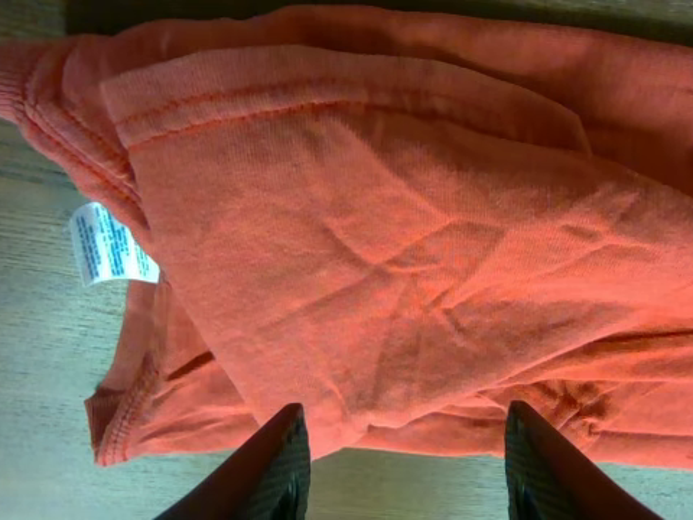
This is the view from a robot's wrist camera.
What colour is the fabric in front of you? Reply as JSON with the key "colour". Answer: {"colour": "orange-red"}
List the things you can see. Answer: A garment, a printed tag, a wood-grained surface and two gripper fingers.
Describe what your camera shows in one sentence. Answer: A crumpled, partly folded orange-red garment with a white tag lies on a greyish wooden surface, with two black gripper fingers at the bottom of the view.
What move do the gripper fingers need, in their own frame, to reach the white tag at column 110, row 246? Answer: 3.8in to the left, 0.4in up, 2.7in forward
